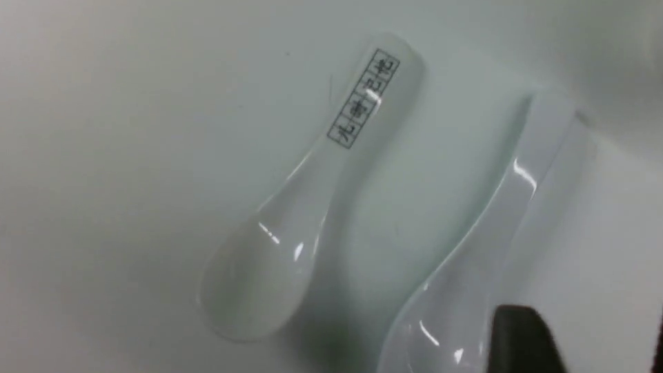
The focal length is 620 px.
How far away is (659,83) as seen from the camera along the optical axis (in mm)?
257

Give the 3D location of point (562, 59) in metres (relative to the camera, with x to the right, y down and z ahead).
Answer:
(0.097, -0.054, 0.258)

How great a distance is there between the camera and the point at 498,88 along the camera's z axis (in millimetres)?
258

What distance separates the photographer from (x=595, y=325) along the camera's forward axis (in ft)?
0.830

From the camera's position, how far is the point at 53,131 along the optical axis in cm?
26.0

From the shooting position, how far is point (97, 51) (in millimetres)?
261

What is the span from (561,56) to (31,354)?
0.811ft

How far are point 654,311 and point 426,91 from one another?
131 mm

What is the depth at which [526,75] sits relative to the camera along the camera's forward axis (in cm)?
25.8

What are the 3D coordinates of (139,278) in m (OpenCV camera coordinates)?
(-0.077, 0.037, 0.257)

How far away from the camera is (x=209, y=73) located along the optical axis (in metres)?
0.260

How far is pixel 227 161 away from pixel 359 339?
90 mm

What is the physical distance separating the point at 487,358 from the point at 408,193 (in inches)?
2.92

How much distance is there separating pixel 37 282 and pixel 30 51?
93 mm

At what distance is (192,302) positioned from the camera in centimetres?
25.6

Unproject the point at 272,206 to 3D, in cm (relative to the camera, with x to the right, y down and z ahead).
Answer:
(-2.4, 0.8, 25.4)

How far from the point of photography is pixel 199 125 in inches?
10.21

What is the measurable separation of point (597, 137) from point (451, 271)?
0.083 m
